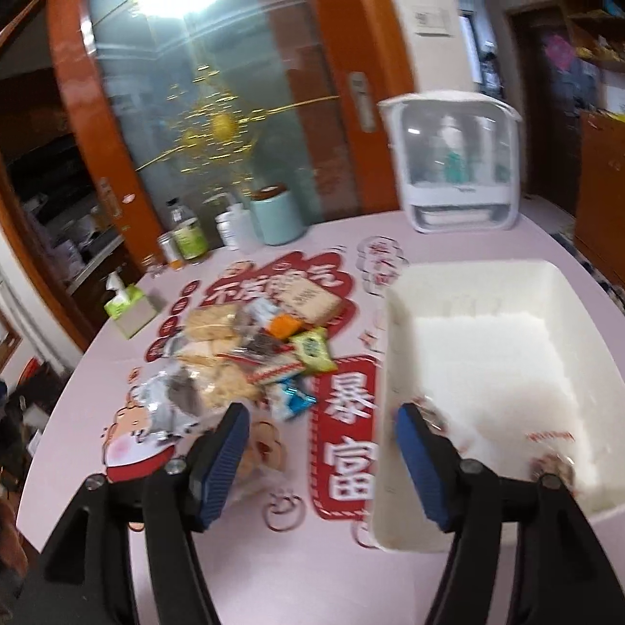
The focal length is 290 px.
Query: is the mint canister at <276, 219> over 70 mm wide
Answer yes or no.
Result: yes
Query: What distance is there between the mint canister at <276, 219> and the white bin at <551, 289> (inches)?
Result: 22.8
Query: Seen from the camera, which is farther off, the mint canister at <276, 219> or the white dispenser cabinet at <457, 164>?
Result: mint canister
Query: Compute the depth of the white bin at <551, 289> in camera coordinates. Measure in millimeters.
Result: 302
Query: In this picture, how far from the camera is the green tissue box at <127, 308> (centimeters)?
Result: 54.4
